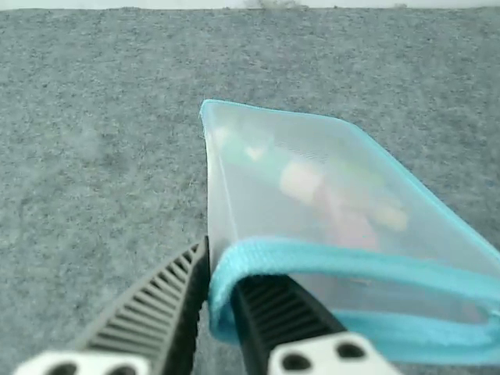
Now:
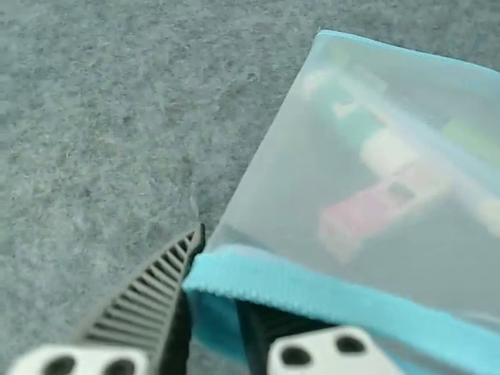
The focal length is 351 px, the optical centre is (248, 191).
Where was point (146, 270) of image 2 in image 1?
on the gripper
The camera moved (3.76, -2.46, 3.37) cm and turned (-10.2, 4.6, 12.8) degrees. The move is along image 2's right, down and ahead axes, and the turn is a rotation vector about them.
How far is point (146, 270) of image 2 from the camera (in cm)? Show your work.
Match in image 1: it moves with the camera, so can't triangulate
Depth by eye ≈ 9.2 cm
